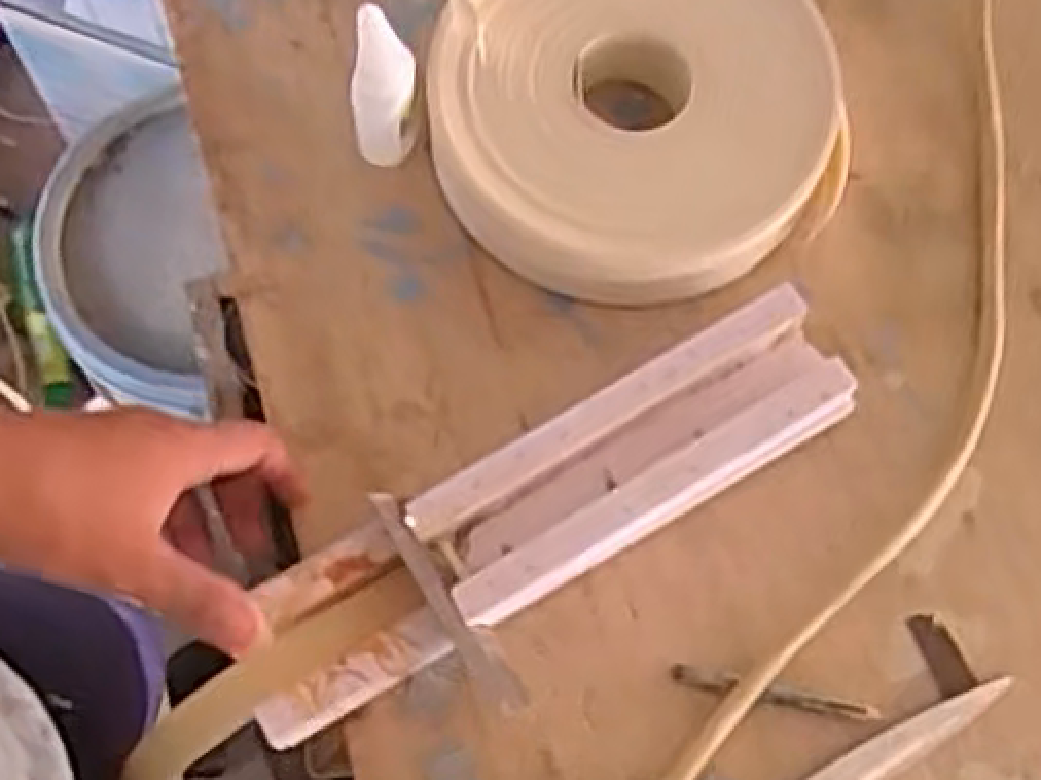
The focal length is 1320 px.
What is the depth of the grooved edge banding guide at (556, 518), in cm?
52.9
